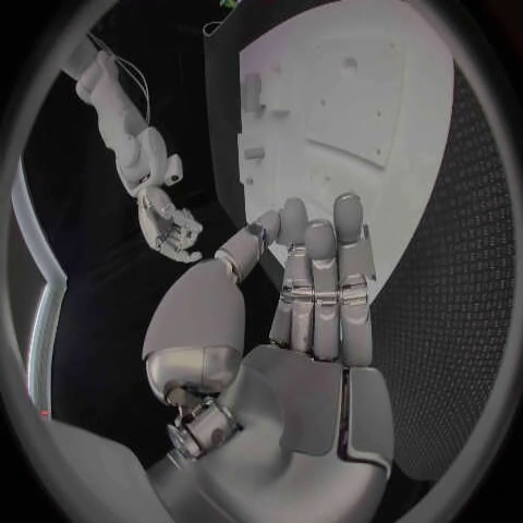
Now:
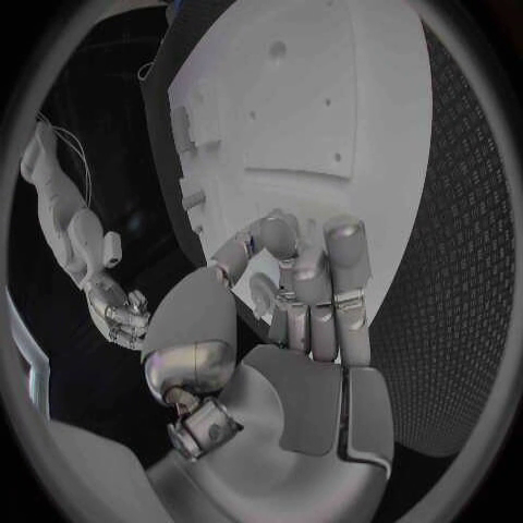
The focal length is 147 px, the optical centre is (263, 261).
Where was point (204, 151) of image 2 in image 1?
[270, 116]
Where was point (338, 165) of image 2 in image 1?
[378, 157]
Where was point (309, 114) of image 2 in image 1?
[364, 117]
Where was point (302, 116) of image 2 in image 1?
[359, 116]
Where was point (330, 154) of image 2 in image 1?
[374, 148]
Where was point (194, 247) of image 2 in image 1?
[235, 200]
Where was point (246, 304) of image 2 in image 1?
[277, 259]
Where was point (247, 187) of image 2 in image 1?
[306, 155]
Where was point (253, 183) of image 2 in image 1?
[311, 153]
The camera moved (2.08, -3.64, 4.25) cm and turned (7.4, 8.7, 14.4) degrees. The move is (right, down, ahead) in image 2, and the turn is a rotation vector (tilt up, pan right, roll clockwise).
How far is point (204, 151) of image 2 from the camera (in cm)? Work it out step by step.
In image 1: (270, 116)
Lens distortion: too large to triangulate
Depth by eye ≈ 19.0 cm
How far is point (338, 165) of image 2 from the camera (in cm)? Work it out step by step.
In image 1: (378, 157)
Lens distortion: too large to triangulate
Depth by eye ≈ 8.3 cm
